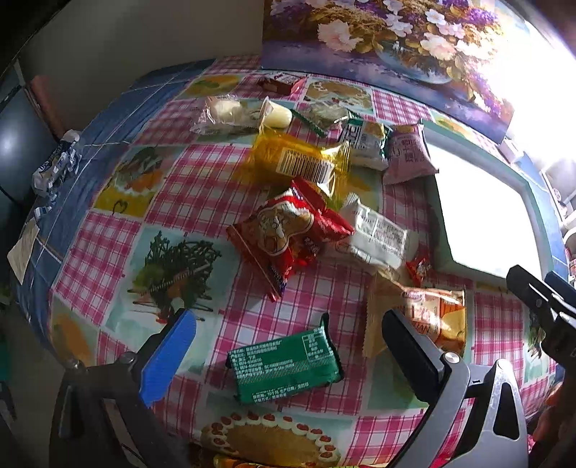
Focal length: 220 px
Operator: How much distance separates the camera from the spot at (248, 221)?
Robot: Its depth is about 18 centimeters.
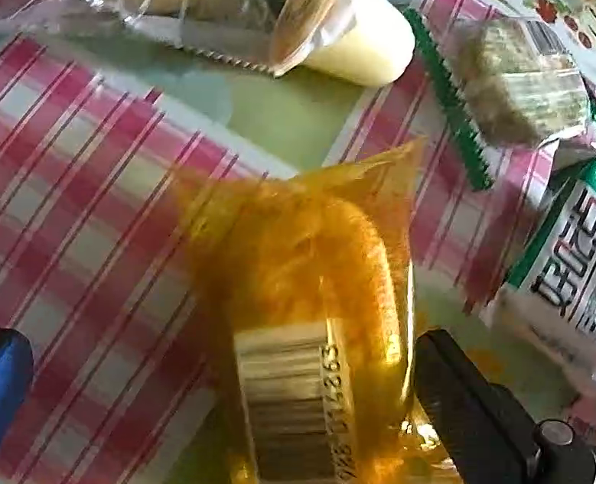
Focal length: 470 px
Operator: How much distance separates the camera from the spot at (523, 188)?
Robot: Its depth is about 16 centimeters.
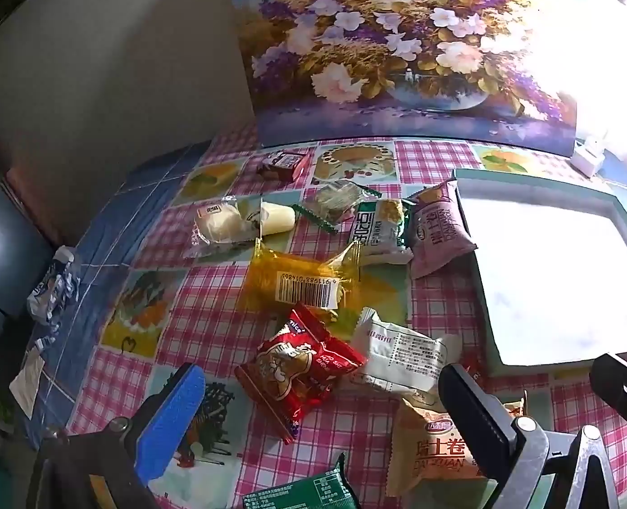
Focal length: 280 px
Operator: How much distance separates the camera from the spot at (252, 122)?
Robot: Its depth is about 55 centimeters.
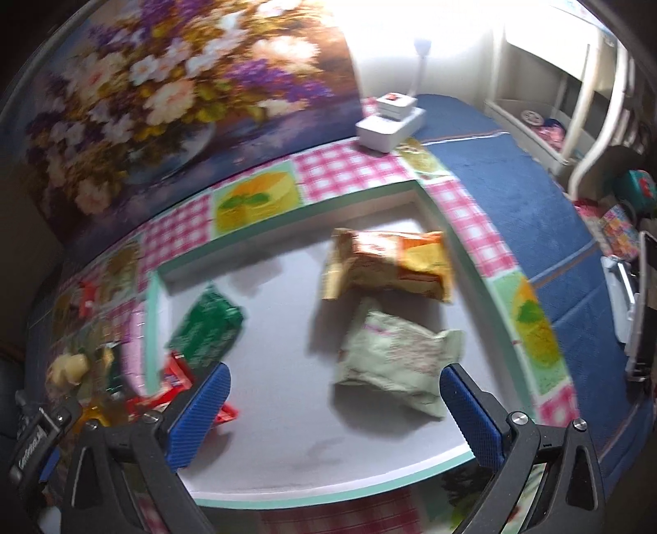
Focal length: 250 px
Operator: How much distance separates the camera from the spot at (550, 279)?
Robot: Its depth is about 18 centimeters.
